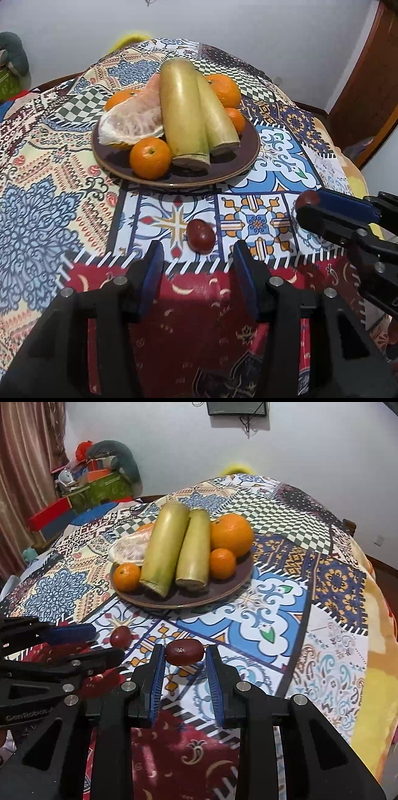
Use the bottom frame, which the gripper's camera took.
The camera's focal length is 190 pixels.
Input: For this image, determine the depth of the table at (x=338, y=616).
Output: 0.190 meters or so.
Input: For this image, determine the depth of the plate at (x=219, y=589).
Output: 0.207 meters or so.
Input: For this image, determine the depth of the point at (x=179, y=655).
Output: 0.118 meters or so.
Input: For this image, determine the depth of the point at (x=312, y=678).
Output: 0.140 meters or so.
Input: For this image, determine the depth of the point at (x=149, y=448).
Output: 1.154 meters or so.
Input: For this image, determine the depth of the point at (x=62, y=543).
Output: 0.371 meters or so.
